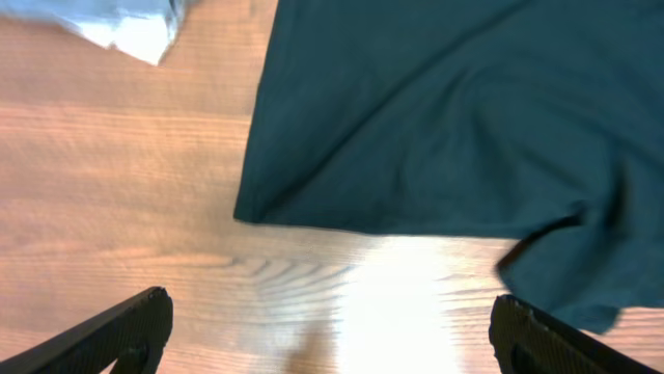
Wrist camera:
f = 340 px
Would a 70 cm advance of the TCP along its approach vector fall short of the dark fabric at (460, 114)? No
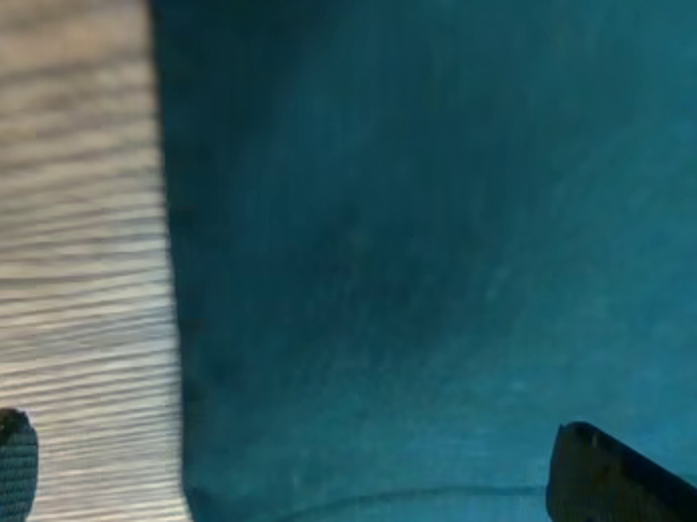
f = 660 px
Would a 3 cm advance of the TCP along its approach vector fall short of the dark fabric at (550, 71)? Yes
